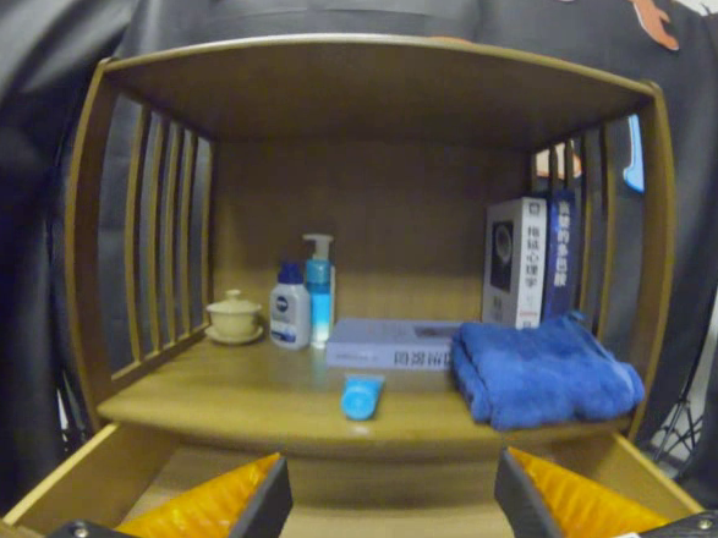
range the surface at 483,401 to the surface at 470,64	355 millimeters
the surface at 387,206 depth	644 millimeters
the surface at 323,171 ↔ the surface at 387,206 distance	123 millimeters
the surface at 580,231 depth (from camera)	453 millimeters
